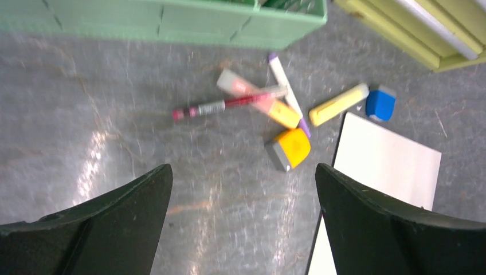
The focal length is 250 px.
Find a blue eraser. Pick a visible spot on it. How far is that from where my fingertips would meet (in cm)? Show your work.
Where the fingertips would meet: at (243, 169), depth ≈ 14.9 cm
Blue eraser: at (380, 103), depth ≈ 38.9 cm
Ahead = object depth - fingertip depth = 38.9 - 14.9 = 24.0 cm
Right of the fingertips ≈ 21.3 cm
Down from the fingertips ≈ -7.3 cm
Total distance = √(ahead² + right² + down²) = √(24.0² + 21.3² + (-7.3)²) = 32.9 cm
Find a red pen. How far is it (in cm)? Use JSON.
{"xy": [220, 105], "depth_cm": 28.2}
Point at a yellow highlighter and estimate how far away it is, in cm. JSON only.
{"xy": [338, 105], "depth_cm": 35.9}
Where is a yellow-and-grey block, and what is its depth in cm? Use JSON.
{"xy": [290, 149], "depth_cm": 31.6}
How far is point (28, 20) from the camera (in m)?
0.205
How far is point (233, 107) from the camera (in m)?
0.307
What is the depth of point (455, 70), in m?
0.515
